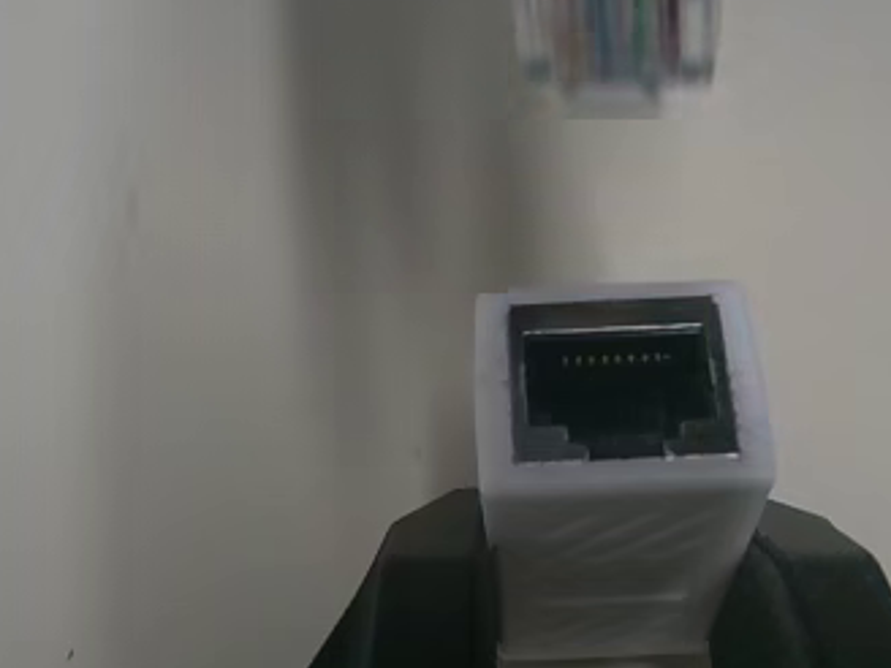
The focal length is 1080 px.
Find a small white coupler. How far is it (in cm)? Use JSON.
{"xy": [617, 454], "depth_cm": 7.8}
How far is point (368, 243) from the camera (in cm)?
11.8
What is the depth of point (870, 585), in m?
0.078
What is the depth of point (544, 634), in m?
0.095
